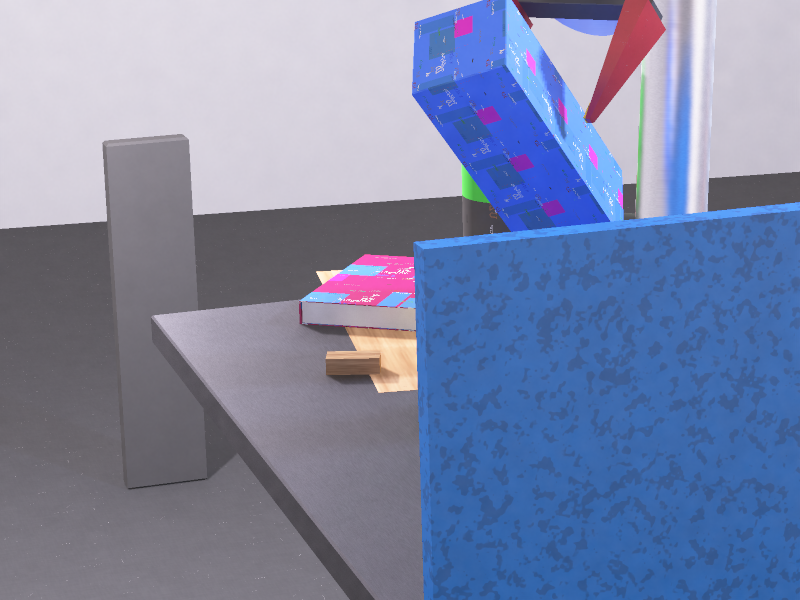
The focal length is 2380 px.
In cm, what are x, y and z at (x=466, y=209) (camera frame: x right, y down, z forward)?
(6.0, -8.2, 215.1)

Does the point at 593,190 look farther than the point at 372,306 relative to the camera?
No

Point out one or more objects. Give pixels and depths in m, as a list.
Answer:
- block (353,362): 2.161 m

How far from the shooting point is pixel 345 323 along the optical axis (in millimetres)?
2319

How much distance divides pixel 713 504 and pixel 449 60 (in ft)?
1.177

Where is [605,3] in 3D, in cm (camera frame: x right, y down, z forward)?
(15.0, -21.7, 174.1)

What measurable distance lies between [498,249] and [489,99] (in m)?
0.232

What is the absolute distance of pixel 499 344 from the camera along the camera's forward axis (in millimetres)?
1448

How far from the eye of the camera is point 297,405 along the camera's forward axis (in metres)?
2.081

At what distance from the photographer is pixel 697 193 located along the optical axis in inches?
78.64

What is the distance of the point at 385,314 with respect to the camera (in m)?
2.303

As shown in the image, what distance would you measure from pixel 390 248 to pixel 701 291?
12.963ft

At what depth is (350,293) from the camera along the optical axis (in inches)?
92.42

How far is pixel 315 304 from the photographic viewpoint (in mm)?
2324

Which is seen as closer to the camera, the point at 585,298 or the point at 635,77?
the point at 585,298

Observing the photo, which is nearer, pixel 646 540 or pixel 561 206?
pixel 646 540

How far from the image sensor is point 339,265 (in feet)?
17.346

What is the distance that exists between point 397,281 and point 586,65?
358.9 centimetres
